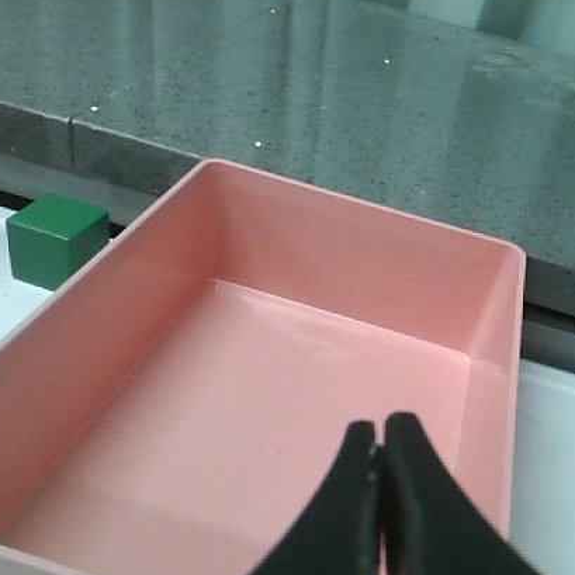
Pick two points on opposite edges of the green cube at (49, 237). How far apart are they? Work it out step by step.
True size ≈ 7.2 cm
Edge pixels: (11, 271), (88, 204)
Size in the image = √((88 − 11)² + (271 − 204)²) = 102 px
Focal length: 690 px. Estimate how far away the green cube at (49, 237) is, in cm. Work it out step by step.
Depth = focal length × true size ÷ size in the image = 690 × 7.2 ÷ 102 = 48.7 cm
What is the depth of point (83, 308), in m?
0.373
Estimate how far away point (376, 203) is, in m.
0.522
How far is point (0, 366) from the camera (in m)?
0.315
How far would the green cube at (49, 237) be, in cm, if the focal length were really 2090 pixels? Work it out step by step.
Depth = focal length × true size ÷ size in the image = 2090 × 7.2 ÷ 102 = 147.5 cm
